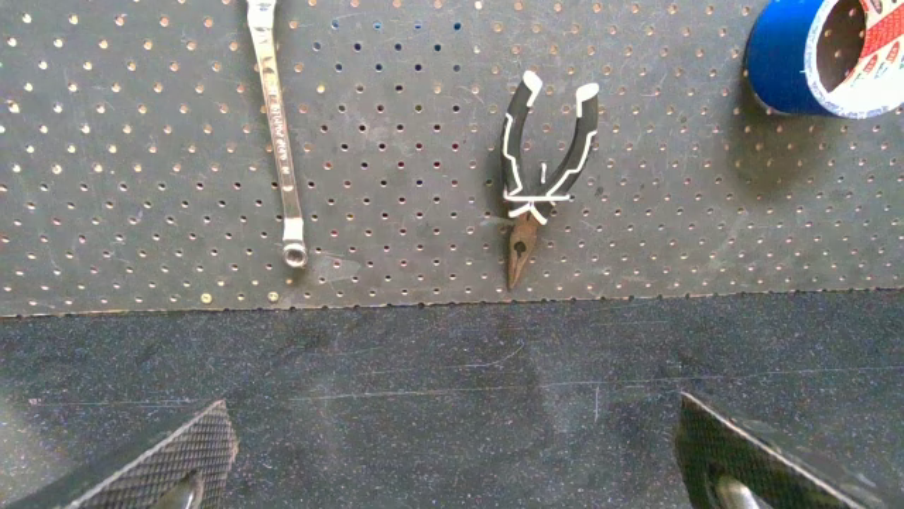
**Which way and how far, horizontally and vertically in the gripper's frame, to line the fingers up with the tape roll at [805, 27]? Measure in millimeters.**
right: 202 millimeters, up: 75 millimeters

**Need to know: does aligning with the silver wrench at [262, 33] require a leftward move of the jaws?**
yes

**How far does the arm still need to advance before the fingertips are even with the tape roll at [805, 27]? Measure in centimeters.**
24.8 centimeters

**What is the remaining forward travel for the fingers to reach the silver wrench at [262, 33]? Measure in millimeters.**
219 millimeters

